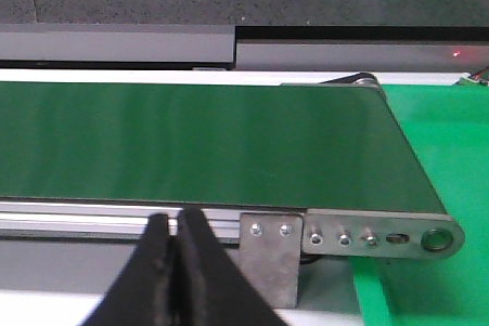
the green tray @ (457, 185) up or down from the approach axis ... down
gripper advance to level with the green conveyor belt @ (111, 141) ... 22cm
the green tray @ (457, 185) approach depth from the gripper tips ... 25cm
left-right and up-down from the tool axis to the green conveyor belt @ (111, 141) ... left by 4cm and down by 7cm
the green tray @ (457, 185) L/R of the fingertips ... right
